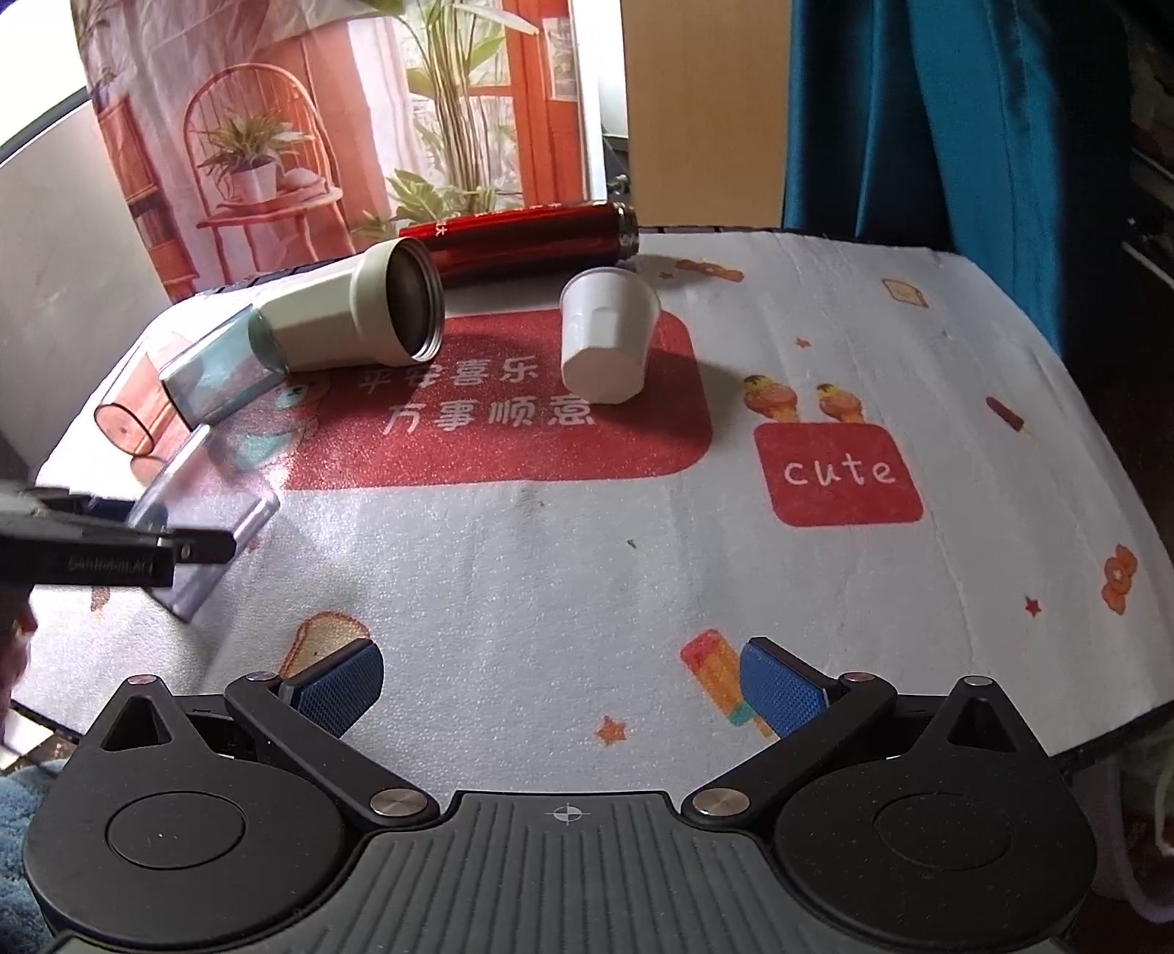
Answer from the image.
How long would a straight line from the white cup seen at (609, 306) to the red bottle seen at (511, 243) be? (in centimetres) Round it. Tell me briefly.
Around 16 cm, point to point.
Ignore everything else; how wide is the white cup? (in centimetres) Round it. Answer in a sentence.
It's about 5 cm across.
